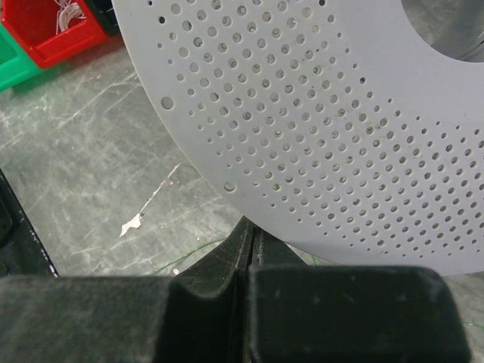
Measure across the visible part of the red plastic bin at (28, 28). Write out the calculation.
True span: about 12.6 cm
Edge pixels: (10, 34), (107, 34)
Span in pixels = 107 - 10 = 97 px
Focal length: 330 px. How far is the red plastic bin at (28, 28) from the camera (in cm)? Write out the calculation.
Depth = focal length * true span / span in pixels = 330 * 12.6 / 97 = 42.9 cm
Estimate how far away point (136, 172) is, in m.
0.391
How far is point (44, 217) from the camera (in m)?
0.437
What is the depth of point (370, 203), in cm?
9.8
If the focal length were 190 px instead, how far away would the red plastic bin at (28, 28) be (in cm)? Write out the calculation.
Depth = focal length * true span / span in pixels = 190 * 12.6 / 97 = 24.7 cm
